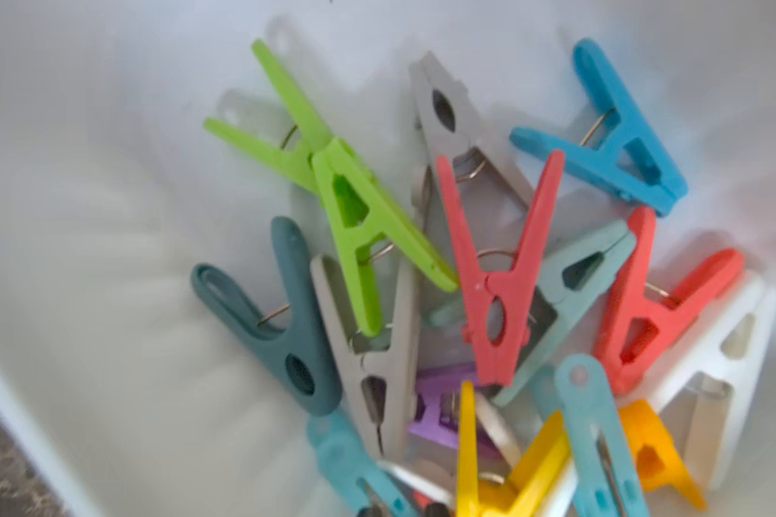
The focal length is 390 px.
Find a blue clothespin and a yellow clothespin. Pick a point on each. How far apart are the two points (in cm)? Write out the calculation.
Blue clothespin: at (354, 475), depth ≈ 11.8 cm
Yellow clothespin: at (494, 509), depth ≈ 10.5 cm
Difference across the image ≈ 3.9 cm
Depth difference = 11.8 - 10.5 = 1.3 cm
Total distance = √(difference across the image² + depth difference²) = √(3.9² + 1.3²) = 4.1 cm
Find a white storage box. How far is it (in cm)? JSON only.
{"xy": [44, 191], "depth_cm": 9.4}
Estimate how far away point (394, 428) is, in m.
0.11
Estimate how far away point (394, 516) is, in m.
0.12
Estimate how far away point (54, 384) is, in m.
0.08
